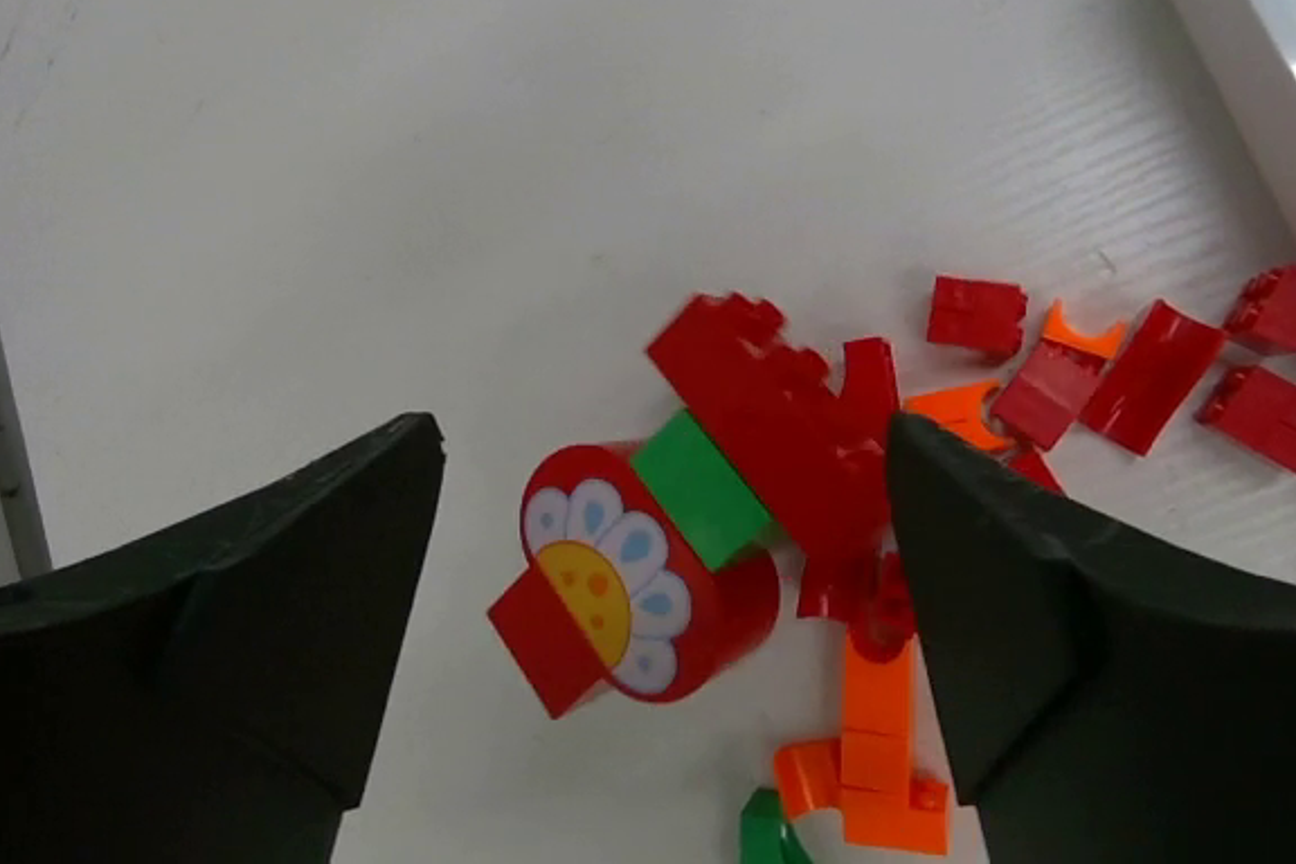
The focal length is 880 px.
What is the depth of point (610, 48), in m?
0.26
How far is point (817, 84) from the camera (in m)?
0.23
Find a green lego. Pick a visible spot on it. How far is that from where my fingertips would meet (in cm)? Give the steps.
Where the fingertips would meet: pixel (655, 432), depth ≈ 14.9 cm
Green lego: pixel (687, 471), depth ≈ 19.2 cm
Forward = object depth - fingertip depth = 19.2 - 14.9 = 4.3 cm
Right of the fingertips ≈ 0.5 cm
Down from the fingertips ≈ 1.3 cm
Distance = sqrt(forward^2 + right^2 + down^2) = sqrt(4.3^2 + 0.5^2 + 1.3^2) = 4.5 cm
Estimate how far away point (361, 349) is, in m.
0.28
